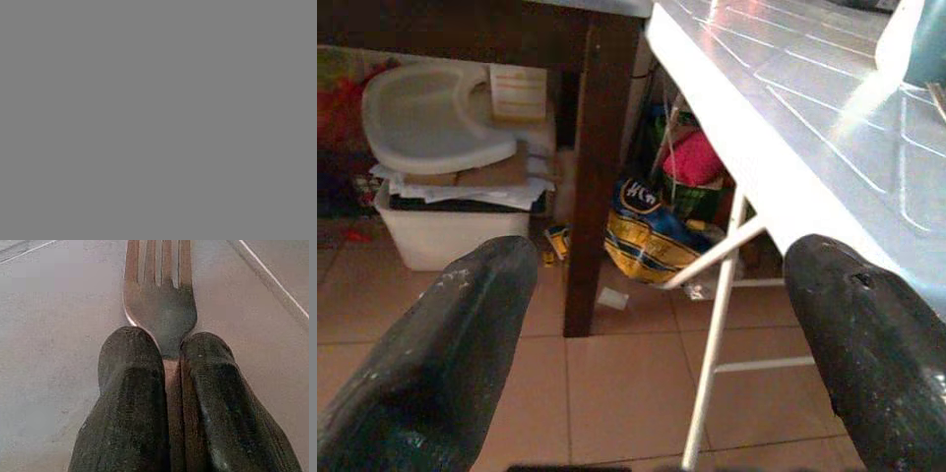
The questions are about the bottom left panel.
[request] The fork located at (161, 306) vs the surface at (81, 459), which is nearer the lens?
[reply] The surface at (81, 459)
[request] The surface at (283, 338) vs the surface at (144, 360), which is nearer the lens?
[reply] The surface at (144, 360)
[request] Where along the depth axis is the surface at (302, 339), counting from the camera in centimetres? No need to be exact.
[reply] 11 cm
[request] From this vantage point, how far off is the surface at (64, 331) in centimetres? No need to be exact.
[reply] 11 cm
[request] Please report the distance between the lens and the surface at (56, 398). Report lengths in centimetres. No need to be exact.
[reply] 10 cm
